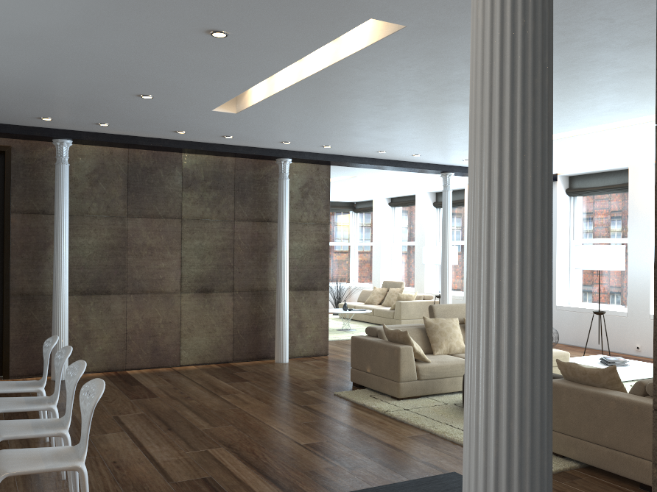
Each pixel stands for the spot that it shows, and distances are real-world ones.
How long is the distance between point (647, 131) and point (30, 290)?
7518 millimetres

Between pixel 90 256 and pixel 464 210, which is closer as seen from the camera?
pixel 90 256

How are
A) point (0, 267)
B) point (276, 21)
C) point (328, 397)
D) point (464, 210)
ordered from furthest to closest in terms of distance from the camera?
point (464, 210)
point (0, 267)
point (328, 397)
point (276, 21)

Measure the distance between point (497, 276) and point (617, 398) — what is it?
3.82 metres

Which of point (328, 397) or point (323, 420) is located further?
point (328, 397)

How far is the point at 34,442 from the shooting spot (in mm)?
5267

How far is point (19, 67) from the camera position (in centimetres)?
512

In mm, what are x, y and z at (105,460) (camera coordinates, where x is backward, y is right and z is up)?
(-4846, -1662, -1599)

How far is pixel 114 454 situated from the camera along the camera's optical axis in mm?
4971

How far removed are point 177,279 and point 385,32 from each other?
5.41 metres

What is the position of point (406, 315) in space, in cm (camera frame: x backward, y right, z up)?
(-1338, 161, -143)

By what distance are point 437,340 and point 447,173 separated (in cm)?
385

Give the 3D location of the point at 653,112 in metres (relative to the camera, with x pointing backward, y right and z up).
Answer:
(-6.50, 3.22, 1.33)

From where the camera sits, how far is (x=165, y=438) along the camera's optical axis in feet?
17.8

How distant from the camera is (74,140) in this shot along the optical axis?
7.86 meters

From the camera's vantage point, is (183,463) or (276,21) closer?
(276,21)

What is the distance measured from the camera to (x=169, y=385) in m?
7.56

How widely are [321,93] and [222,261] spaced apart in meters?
3.89

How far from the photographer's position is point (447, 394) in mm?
7174

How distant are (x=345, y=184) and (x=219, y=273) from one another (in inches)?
201

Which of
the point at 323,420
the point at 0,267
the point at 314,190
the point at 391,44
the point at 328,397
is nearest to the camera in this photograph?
the point at 391,44

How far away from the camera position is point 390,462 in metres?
4.88

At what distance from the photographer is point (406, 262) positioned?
16.2 meters
